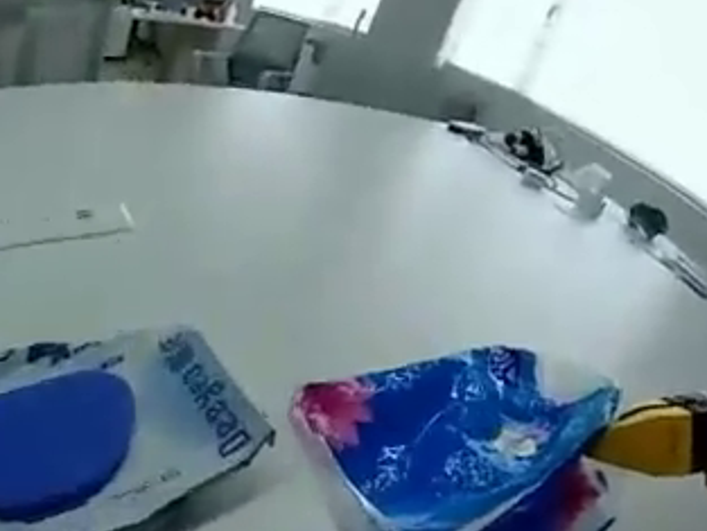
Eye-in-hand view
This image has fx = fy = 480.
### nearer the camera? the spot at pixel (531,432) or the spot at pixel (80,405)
spot at pixel (531,432)

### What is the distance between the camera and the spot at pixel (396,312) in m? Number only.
0.388

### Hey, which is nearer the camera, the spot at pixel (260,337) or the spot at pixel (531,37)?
spot at pixel (260,337)

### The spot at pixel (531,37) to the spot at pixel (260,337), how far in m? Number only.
2.471

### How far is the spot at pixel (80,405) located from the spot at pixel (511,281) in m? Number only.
0.461

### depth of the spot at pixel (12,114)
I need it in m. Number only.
0.552

